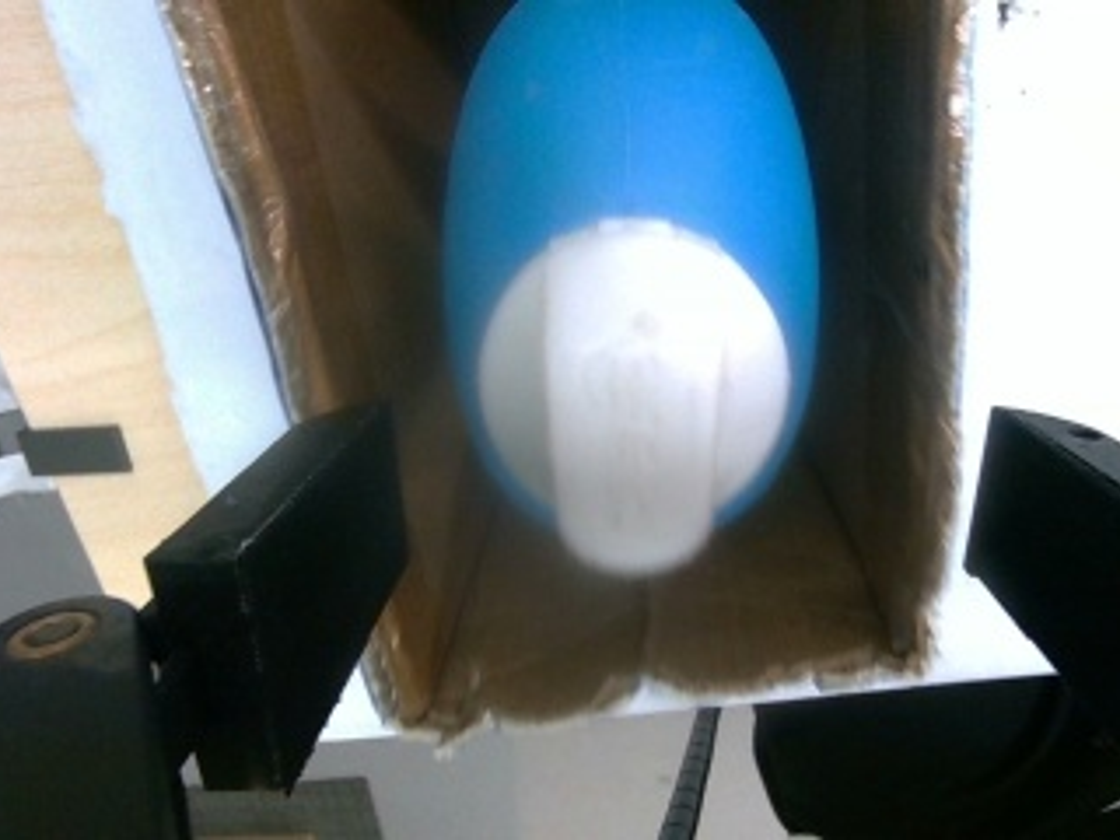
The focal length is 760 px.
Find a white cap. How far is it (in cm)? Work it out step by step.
Pixel: (635, 386)
Opposite edges: (520, 477), (758, 293)
Apparent size = √((758 - 520)² + (477 - 293)²) = 301 px
True size ≈ 3.3 cm
Distance = focal length · true size / apparent size = 760 · 3.3 / 301 = 8.3 cm
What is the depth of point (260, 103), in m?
0.106
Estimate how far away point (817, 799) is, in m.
0.507
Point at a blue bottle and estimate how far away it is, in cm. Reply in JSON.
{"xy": [631, 246], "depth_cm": 8.1}
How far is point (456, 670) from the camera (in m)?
0.141
